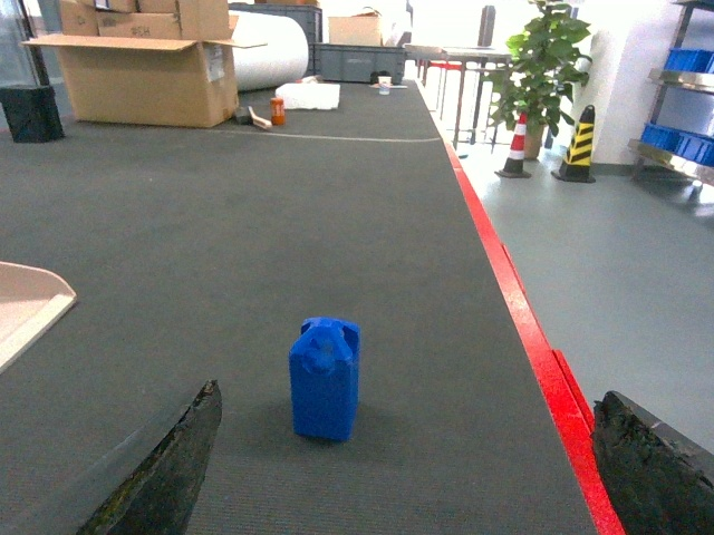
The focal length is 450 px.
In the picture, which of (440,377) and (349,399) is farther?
(440,377)

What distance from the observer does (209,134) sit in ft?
4.47

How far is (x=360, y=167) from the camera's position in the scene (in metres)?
1.08

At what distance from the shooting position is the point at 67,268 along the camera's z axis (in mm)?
601

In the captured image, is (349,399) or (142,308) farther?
(142,308)

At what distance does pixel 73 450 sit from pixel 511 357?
1.287 feet

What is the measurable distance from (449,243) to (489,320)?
227 millimetres

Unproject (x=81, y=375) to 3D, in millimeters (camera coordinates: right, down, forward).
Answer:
(-264, 93, 413)

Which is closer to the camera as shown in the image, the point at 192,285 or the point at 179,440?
the point at 179,440

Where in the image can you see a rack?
(683, 84)

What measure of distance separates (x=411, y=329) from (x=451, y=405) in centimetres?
12.1

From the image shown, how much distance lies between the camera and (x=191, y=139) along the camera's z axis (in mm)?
1293

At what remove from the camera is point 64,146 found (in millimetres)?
1186

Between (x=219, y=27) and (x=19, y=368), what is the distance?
136.6 centimetres

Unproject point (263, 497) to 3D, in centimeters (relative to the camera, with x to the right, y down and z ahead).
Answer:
(-7.0, 15.4, 30.6)

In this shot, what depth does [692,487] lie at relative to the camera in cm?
7.1

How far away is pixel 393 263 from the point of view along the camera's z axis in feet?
2.13

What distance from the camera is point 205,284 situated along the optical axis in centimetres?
57.3

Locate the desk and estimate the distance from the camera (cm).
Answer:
(224, 246), 67.8 cm
